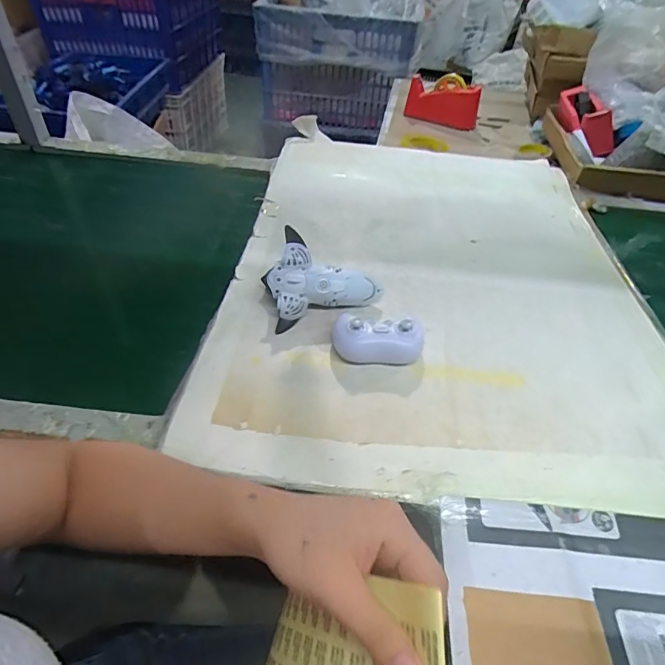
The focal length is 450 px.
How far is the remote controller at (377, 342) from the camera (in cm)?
54.7
